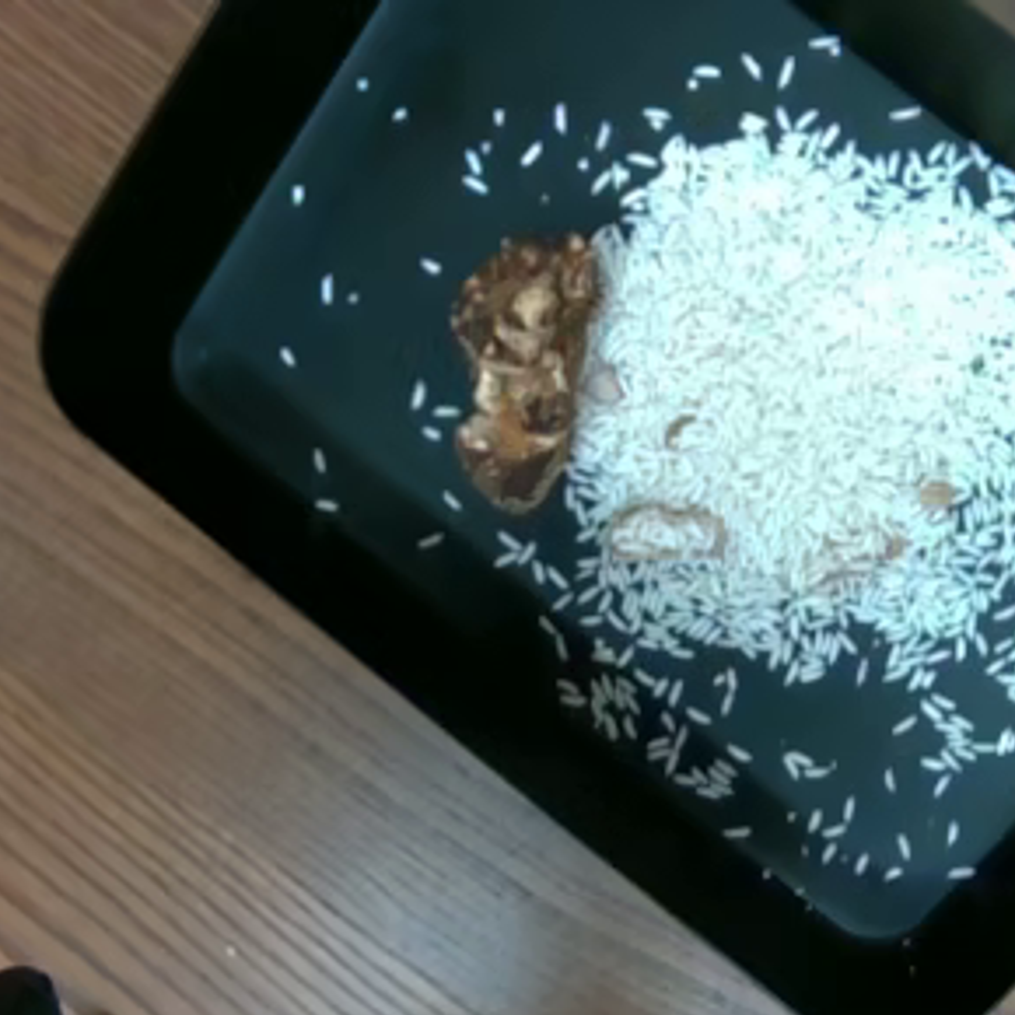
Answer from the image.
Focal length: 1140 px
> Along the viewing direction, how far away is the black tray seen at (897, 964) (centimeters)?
28.6 centimeters
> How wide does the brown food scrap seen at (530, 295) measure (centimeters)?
2.5 centimeters
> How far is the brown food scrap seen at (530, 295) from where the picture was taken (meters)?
0.253 meters
